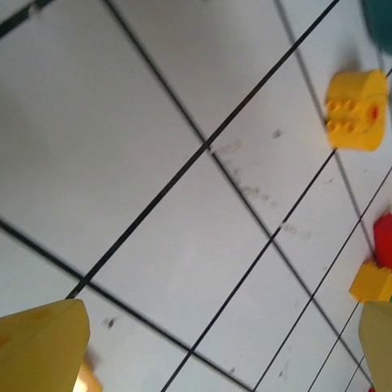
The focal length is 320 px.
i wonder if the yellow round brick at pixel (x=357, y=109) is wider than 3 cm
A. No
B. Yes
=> B
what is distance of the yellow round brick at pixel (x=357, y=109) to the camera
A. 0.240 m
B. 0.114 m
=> A
